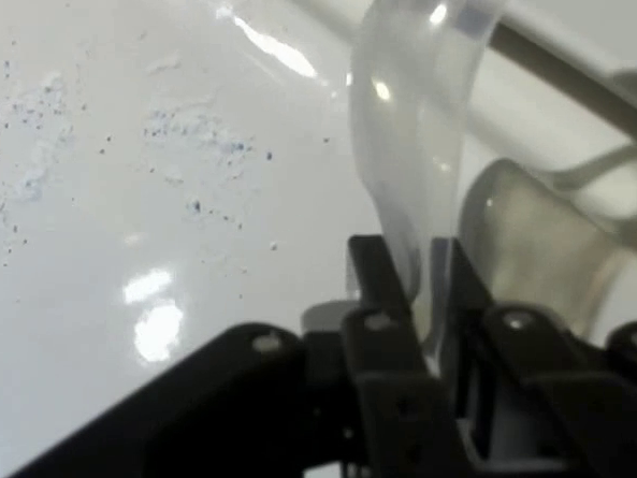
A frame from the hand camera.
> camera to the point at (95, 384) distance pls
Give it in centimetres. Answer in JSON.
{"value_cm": 26.5}
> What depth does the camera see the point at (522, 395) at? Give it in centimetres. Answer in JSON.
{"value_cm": 11.3}
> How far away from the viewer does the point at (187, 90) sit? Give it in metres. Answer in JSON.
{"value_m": 0.239}
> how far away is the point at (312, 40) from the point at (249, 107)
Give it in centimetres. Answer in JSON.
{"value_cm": 2.7}
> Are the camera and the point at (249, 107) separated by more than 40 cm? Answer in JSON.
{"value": false}
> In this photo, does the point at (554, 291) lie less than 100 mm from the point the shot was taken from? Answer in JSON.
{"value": false}
